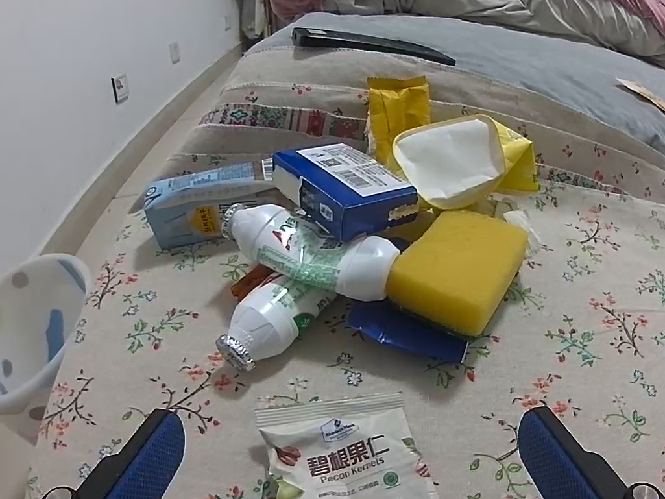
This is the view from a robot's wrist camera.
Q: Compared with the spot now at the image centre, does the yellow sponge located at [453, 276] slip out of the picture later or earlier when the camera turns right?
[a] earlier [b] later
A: [b] later
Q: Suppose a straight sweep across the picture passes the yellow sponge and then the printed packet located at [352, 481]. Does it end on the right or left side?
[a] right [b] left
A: [b] left
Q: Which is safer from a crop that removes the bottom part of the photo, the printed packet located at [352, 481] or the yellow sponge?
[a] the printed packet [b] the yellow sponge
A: [b] the yellow sponge
